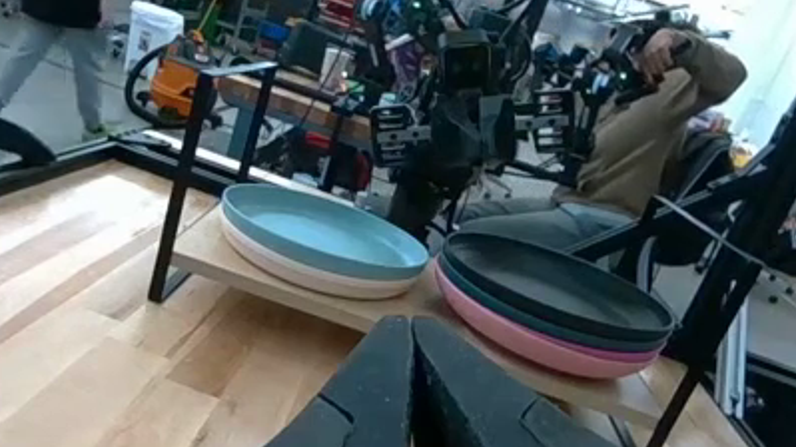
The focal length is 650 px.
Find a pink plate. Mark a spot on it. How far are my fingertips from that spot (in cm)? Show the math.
Where the fingertips would meet: pixel (417, 346), depth ≈ 11.0 cm
Pink plate: pixel (567, 358), depth ≈ 46.3 cm
Forward = object depth − fingertip depth = 46.3 − 11.0 = 35.3 cm
Right of the fingertips ≈ 14.1 cm
Down from the fingertips ≈ 7.1 cm
Total distance = √(forward² + right² + down²) = √(35.3² + 14.1² + 7.1²) = 38.7 cm
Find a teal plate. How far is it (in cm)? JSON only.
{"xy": [356, 236], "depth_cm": 62.7}
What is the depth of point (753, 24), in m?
4.08
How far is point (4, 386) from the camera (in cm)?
36.3
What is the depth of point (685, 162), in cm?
211.1
